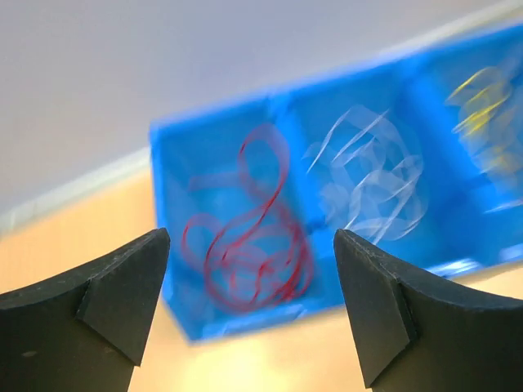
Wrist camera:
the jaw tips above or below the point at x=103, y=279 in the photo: above
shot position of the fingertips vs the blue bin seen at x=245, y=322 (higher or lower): higher
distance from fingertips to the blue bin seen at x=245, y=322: 20.6 centimeters
